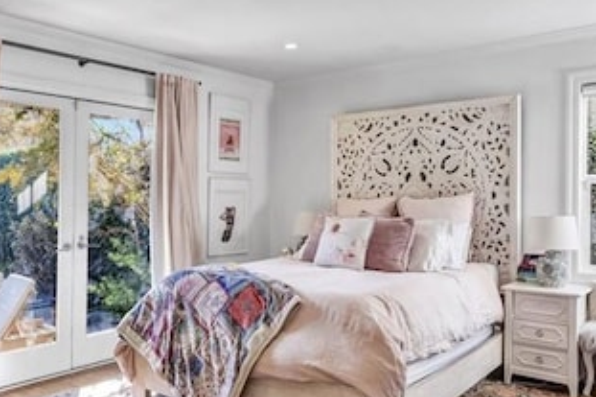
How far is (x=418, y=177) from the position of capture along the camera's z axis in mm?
4582

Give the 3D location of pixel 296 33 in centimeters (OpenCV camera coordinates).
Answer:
(-1, -116, 392)

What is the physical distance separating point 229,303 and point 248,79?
300cm

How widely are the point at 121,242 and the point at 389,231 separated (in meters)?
2.07

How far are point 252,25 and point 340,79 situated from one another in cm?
158

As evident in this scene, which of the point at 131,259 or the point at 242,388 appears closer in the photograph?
the point at 242,388

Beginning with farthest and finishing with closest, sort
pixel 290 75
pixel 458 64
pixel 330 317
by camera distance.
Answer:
pixel 290 75 > pixel 458 64 > pixel 330 317

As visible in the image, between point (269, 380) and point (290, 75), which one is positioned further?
point (290, 75)

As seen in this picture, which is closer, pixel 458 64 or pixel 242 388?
pixel 242 388

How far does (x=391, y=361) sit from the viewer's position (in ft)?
8.08

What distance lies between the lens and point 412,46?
429 centimetres

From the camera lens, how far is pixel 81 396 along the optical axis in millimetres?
3612

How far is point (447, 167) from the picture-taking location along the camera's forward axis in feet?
14.5

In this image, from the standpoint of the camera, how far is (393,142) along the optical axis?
4.73 metres

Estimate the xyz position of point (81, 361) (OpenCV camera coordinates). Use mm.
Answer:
(-1566, 1170, 4199)

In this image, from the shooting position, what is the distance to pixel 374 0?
3.26m

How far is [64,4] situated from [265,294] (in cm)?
209

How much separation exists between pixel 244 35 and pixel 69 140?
1455 mm

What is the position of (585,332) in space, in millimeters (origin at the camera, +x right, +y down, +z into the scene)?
(1754, 811, 3514)

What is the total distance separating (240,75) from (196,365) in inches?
121

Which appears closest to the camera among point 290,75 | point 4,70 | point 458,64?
point 4,70

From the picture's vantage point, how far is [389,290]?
2965mm

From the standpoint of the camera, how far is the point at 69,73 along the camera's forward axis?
13.2ft
